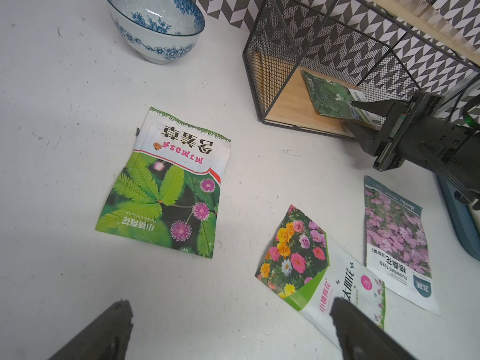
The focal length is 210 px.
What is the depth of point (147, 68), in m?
0.287
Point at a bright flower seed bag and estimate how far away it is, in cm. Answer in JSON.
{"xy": [161, 205], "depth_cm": 20.7}
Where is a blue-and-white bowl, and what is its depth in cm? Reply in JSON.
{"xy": [157, 18], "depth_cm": 30.0}
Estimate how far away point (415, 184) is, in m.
0.410
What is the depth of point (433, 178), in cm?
45.0
